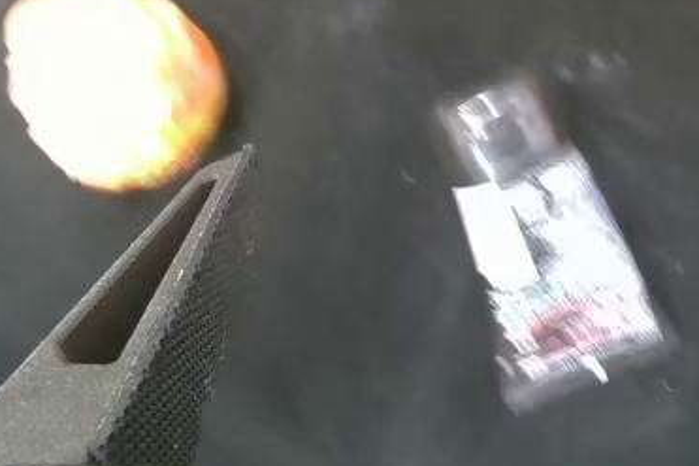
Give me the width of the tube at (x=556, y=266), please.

About 0.054 meters.

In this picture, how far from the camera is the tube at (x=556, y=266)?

About 0.226 meters.

